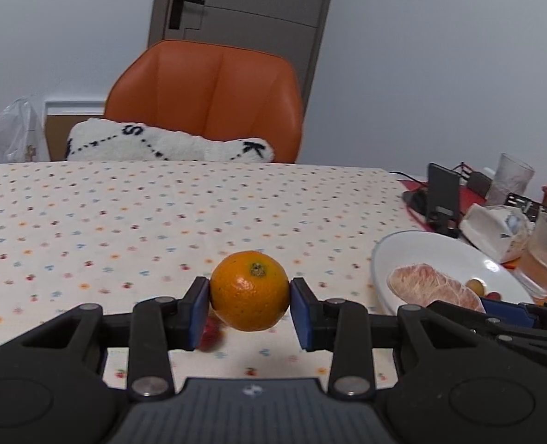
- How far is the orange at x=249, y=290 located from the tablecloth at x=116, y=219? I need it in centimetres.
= 25.1
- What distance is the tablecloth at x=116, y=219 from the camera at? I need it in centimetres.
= 33.8
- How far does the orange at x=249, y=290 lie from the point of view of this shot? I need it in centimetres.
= 14.3
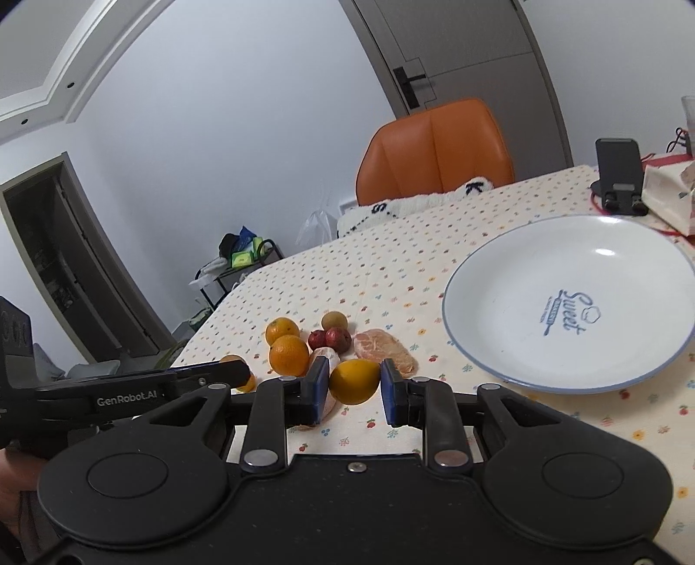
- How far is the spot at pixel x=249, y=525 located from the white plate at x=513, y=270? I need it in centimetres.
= 28.7
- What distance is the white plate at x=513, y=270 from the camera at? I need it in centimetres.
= 27.2
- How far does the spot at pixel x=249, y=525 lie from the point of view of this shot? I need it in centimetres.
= 3.9
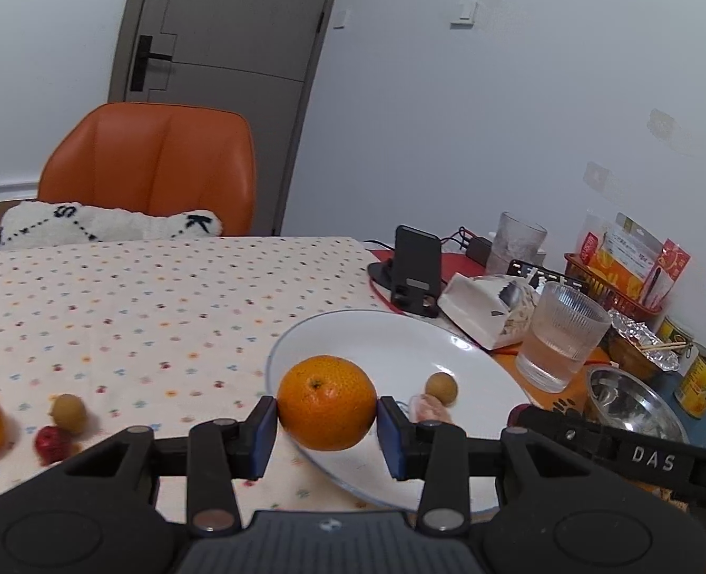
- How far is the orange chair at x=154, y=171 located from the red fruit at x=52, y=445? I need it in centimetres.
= 68.4
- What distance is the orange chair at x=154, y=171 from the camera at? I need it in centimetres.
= 70.9
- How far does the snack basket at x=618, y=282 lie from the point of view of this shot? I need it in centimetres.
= 62.6
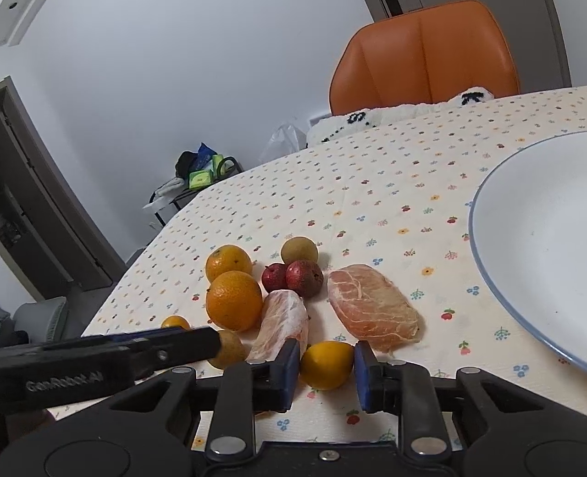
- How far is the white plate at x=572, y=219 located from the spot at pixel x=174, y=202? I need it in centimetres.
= 212.5
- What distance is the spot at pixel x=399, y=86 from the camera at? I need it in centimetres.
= 72.9
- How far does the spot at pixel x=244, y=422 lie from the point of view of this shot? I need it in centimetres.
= 6.4
